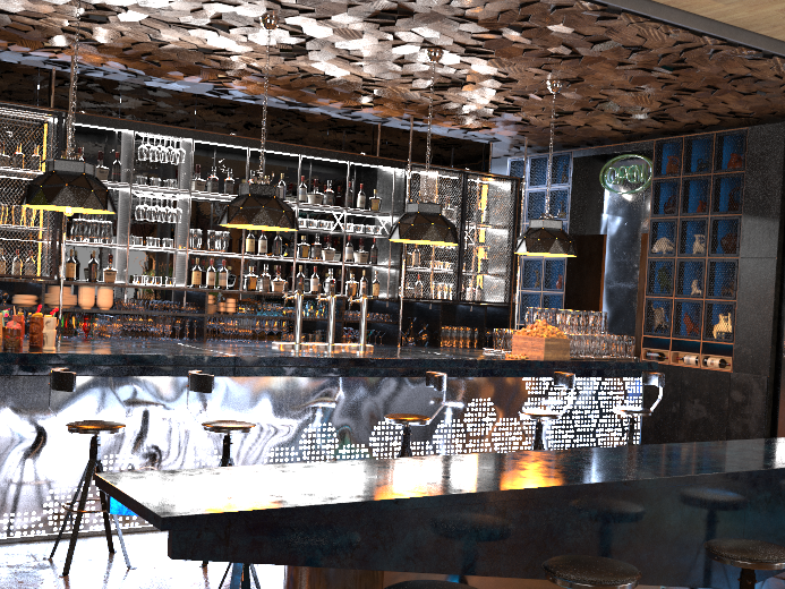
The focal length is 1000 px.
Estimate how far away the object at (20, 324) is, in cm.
641.9
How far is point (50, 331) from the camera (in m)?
6.263
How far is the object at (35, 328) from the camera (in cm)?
637.6
